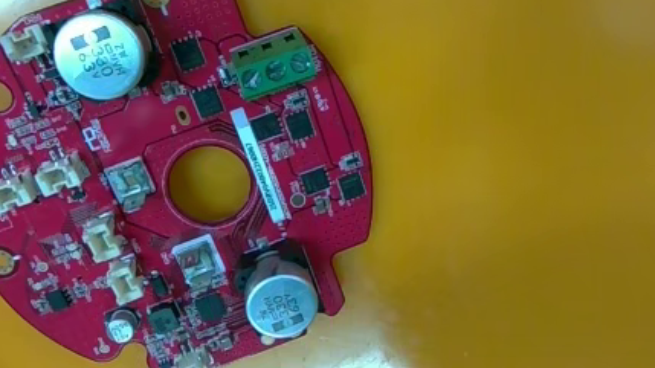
### To get rid of the capacitor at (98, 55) with a single half-width crop, which side should I cut away, right or left?
Left.

### Suppose the left side of the image were blacked out. Would the part of the red circuit board at (45, 245) be hidden?
Yes.

### Is the capacitor neither left of the centre nor in the exact middle of the photo?
No.

